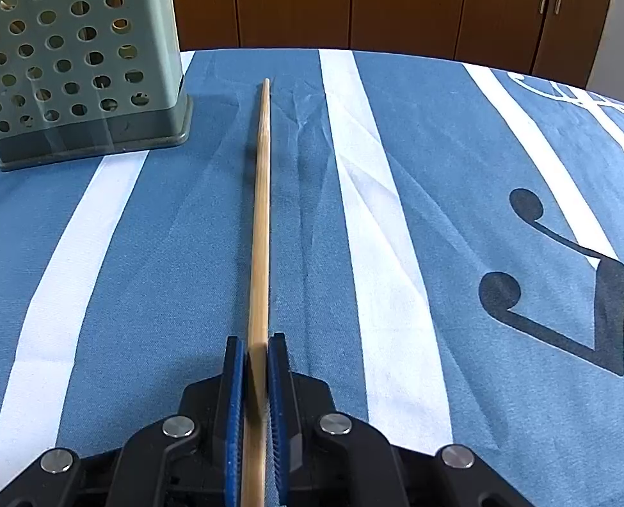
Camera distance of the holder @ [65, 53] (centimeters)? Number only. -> 15.1
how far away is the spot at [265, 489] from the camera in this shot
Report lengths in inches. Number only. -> 4.1
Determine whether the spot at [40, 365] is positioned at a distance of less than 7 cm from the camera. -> No.
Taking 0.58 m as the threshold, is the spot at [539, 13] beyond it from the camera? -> Yes.
